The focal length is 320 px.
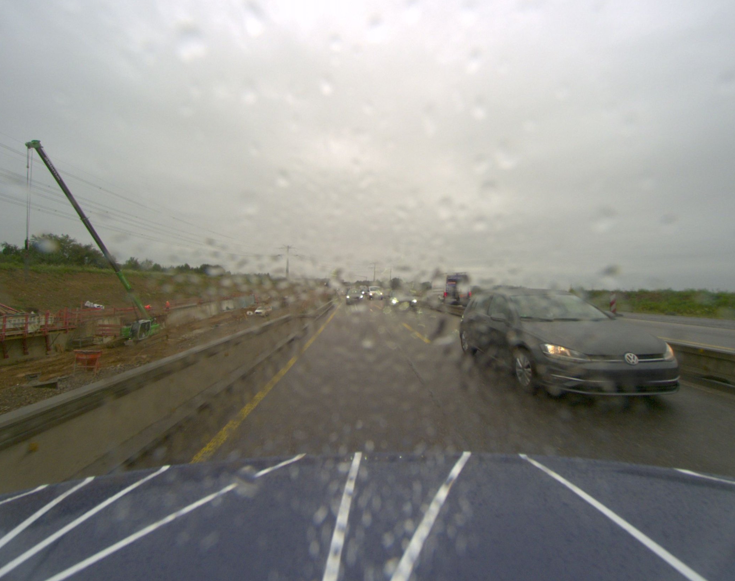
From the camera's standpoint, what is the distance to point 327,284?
4487 centimetres

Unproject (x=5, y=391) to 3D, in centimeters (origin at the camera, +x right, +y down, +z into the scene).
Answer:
(-2253, 629, 1938)

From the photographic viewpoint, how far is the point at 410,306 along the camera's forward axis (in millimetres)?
21914

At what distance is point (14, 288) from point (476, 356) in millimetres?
50573

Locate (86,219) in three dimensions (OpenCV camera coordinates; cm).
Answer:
(-2356, -590, 2637)

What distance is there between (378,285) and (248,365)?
4400 cm

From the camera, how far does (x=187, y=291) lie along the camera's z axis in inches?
2612

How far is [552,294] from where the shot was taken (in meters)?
37.8

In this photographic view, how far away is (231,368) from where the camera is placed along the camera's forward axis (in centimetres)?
527

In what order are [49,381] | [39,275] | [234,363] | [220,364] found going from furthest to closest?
[39,275]
[49,381]
[234,363]
[220,364]

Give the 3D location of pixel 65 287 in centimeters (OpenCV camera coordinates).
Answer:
(-3923, -33, 4082)

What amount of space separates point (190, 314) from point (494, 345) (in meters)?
63.7

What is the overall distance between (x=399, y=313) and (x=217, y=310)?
6145 centimetres

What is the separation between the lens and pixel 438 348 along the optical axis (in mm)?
8597

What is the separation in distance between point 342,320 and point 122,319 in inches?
1568

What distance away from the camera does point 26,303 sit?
1322 inches

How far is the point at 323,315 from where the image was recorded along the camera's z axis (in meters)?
19.2

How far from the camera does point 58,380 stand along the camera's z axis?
61.5 feet

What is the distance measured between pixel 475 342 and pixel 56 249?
83.3m

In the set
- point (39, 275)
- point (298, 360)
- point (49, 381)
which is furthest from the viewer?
point (39, 275)

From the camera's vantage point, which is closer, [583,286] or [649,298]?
[649,298]
